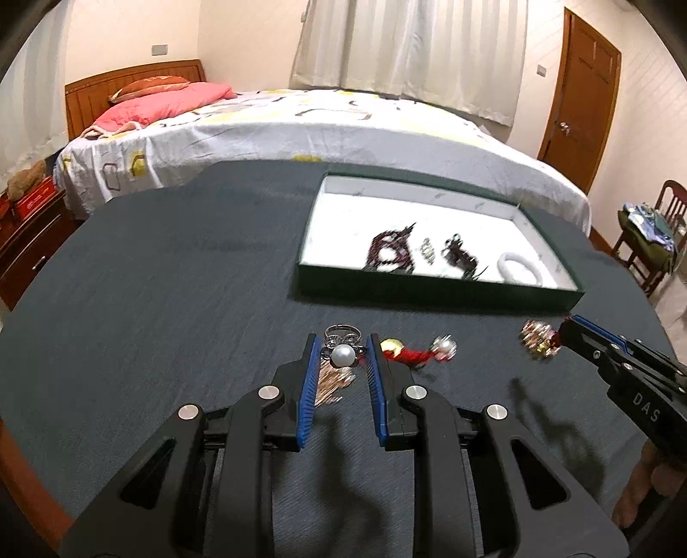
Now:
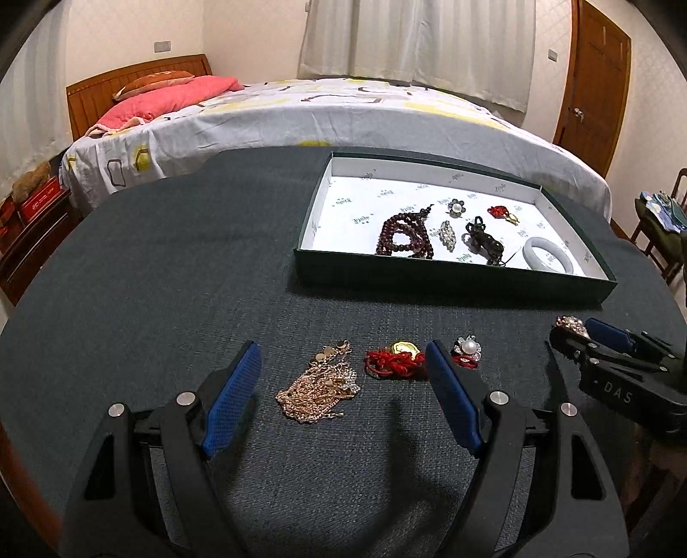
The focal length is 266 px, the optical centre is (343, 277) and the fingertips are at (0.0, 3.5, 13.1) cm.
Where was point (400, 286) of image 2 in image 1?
[385, 296]
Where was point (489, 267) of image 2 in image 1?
[463, 279]
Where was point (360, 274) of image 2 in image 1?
[351, 285]
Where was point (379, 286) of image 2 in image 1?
[367, 295]
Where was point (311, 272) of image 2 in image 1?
[310, 283]
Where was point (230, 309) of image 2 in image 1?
[236, 315]
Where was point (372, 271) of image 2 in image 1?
[361, 282]
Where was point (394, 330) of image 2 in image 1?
[380, 332]
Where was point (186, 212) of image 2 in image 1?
[186, 222]
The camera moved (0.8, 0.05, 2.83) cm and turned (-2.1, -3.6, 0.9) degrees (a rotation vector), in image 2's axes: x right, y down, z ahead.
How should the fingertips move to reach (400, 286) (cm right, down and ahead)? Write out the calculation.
In image 1: (385, 296)
Lens distortion: small
Corrected for the turn = (385, 296) rotated by (2.1, 3.6, -0.9) degrees = (402, 286)
Disparity in x = 402 − 400 = 2 px, too small to triangulate
Estimated depth ≈ 19.0 cm
Right of the camera = (x − centre x) × depth / focal length = (400 − 343) × 19.0 / 266 = 4.1 cm
Down from the camera = (y − centre y) × depth / focal length = (286 − 277) × 19.0 / 266 = 0.6 cm
Offset = (right, down, depth) − fingertips = (4.1, 0.6, 19.0) − (0.0, 3.5, 13.1) = (4.1, -2.9, 5.9) cm
Between the fingers? no
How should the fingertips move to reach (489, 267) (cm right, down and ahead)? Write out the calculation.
In image 1: (463, 279)
Lens distortion: too large to triangulate
Estimated depth ≈ 16.8 cm
Right of the camera ≈ 10.3 cm
Down from the camera ≈ -0.7 cm
Offset = (right, down, depth) − fingertips = (10.3, -0.7, 16.8) − (0.0, 3.5, 13.1) = (10.3, -4.2, 3.7) cm
Between the fingers? no
